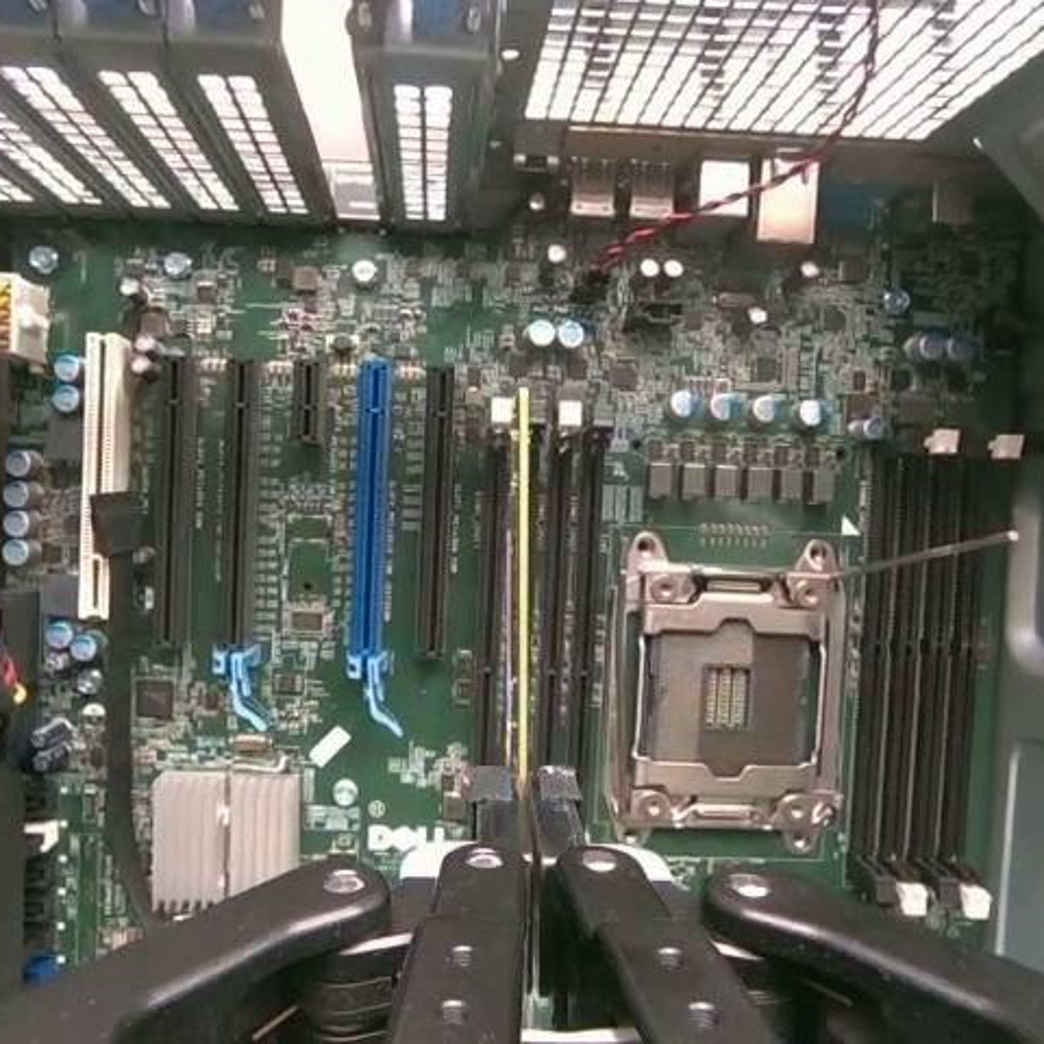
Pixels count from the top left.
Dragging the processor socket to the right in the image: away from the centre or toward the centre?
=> Away from the centre.
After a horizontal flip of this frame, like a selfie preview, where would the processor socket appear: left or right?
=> Left.
